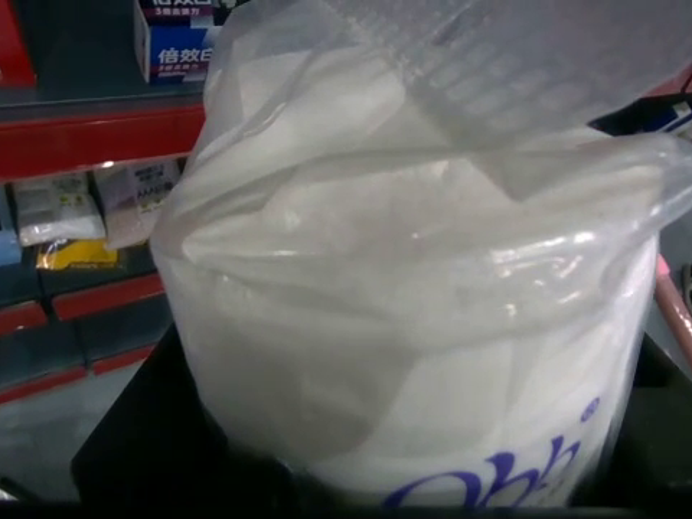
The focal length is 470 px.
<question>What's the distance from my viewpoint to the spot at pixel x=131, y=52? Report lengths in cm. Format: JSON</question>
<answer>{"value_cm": 33.7}</answer>
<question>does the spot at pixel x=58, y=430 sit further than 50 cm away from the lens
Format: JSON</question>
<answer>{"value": true}</answer>
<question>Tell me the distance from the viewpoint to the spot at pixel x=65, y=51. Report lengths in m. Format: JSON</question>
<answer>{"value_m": 0.319}</answer>
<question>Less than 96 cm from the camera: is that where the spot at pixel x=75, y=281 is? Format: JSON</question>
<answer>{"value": true}</answer>
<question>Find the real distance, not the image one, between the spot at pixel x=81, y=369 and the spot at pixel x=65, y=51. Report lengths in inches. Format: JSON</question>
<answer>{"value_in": 34.1}</answer>
